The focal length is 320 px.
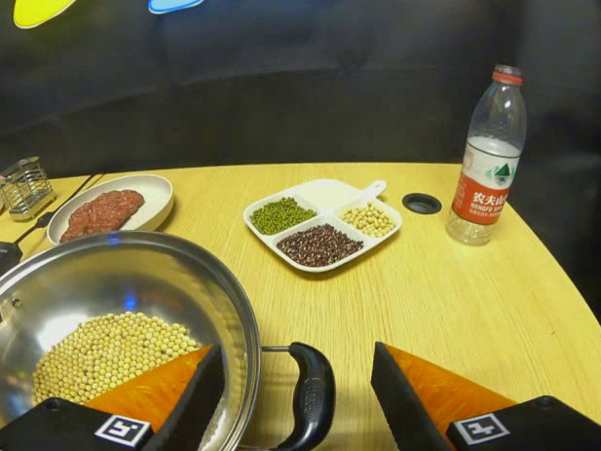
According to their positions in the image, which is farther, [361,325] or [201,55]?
[201,55]

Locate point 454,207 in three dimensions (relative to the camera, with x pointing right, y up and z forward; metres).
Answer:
(0.182, 0.023, 0.339)

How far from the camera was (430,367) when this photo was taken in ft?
0.367

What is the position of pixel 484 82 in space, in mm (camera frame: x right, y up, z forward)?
(360, 315, 473)

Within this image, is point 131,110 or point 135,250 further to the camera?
point 131,110

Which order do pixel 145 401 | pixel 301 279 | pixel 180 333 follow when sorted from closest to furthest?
pixel 145 401
pixel 180 333
pixel 301 279

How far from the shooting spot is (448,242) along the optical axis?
349mm

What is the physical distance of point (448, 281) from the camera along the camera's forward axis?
0.967ft

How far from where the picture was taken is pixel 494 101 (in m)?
0.250

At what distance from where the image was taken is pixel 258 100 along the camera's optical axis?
532 millimetres

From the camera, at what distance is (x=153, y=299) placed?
256 millimetres

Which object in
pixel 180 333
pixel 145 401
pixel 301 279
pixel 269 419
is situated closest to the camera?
pixel 145 401

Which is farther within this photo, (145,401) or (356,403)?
(356,403)

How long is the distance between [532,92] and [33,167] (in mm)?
1014

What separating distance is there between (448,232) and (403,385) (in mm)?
301

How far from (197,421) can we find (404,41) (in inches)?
24.44

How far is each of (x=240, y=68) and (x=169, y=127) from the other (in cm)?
19.7

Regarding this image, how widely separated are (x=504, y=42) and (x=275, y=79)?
46.3 cm

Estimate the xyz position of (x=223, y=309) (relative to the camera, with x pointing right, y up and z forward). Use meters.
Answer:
(-0.053, -0.066, 0.206)

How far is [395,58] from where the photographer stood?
470 mm

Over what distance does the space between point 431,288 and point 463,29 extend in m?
0.526

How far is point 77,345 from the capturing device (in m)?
0.214

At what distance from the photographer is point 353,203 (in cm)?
40.2
